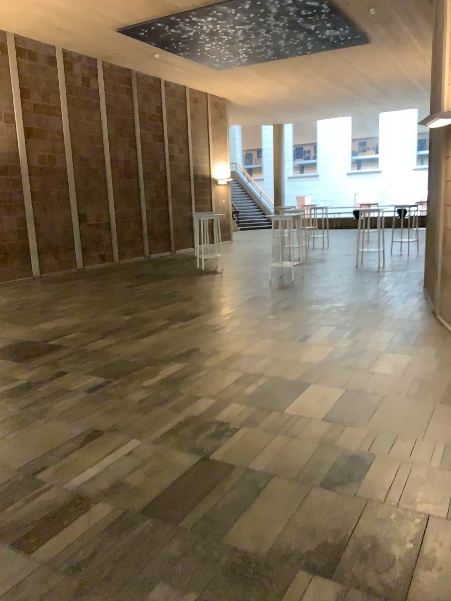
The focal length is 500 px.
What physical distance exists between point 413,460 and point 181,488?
1.31m

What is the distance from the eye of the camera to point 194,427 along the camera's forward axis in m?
3.33

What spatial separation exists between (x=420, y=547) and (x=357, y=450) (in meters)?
0.84

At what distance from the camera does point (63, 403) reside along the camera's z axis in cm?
376

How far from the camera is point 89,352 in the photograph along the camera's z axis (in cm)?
492

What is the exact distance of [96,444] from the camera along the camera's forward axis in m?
3.13

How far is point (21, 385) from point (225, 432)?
1.93 meters

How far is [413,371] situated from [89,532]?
2.95 metres

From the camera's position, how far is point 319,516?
2.36 m

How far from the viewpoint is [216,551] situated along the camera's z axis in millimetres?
2145

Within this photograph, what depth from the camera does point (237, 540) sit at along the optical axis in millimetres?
2215

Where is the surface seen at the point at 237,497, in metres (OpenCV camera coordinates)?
(0.05, 1.01, 2.53)

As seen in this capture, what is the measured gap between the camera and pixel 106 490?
262 centimetres

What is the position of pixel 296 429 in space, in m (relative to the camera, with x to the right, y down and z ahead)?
(0.45, 0.85, 3.24)

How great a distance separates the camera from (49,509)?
2.48m

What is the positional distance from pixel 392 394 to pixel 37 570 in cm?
265

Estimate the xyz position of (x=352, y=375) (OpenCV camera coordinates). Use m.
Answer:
(1.05, 0.64, 4.16)
